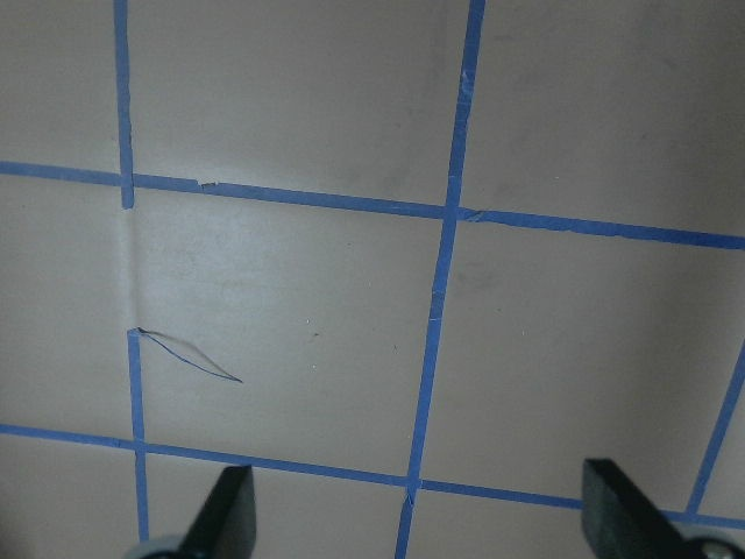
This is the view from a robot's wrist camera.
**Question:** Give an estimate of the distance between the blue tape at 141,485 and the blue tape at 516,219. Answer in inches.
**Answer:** About 16.1 in

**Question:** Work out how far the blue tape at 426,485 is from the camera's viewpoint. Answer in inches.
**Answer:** About 18.6 in

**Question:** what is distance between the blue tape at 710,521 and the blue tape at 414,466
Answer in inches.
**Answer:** About 10.1 in

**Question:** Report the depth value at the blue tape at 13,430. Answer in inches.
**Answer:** About 19.3 in

